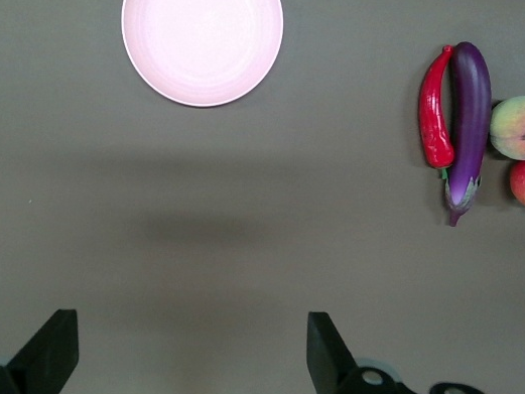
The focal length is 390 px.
Measured at the fingertips, my distance to the pink plate at (203,11) is 41.8 centimetres.
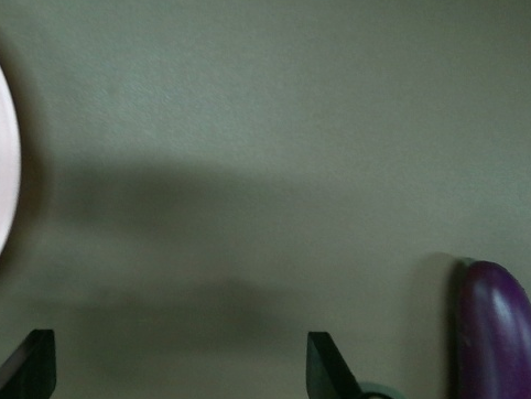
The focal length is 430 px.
Measured at the fingertips, my distance to the eggplant at (504,376) is 17.1 centimetres.
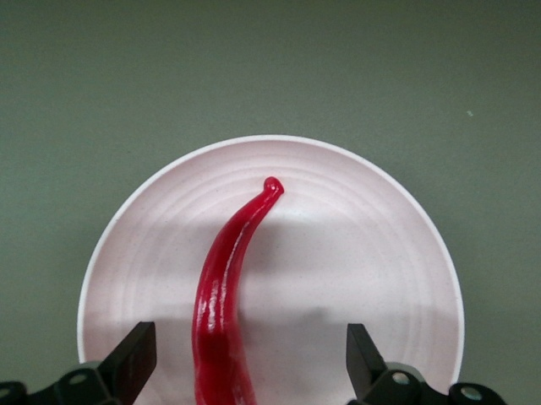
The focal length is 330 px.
Measured at the fingertips, my distance to the red chili pepper at (222,379) is 2.7 centimetres.
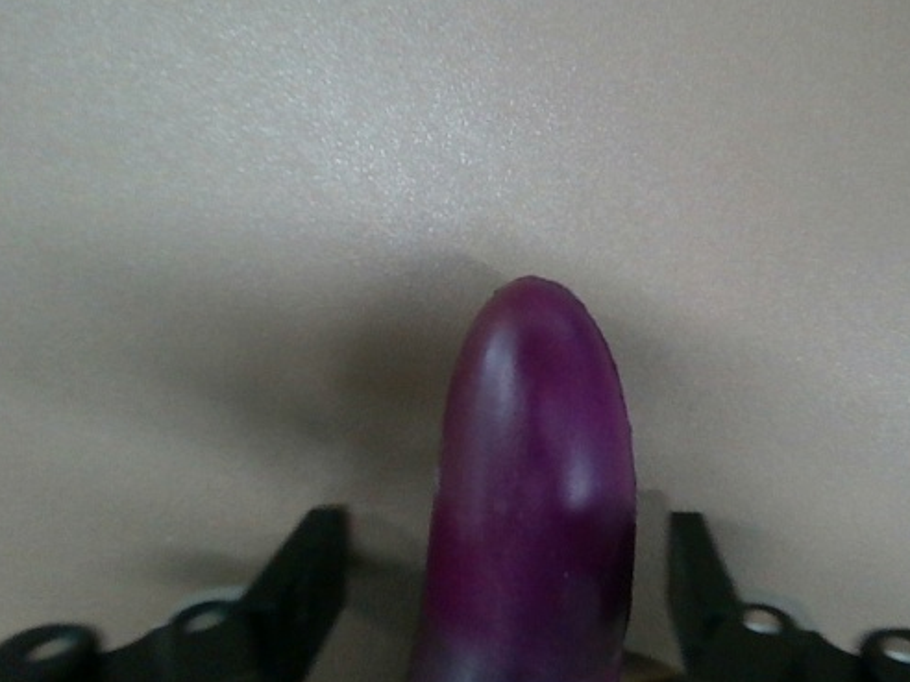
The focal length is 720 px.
Measured at the fingertips, my distance to the eggplant at (528,594) is 4.0 centimetres.
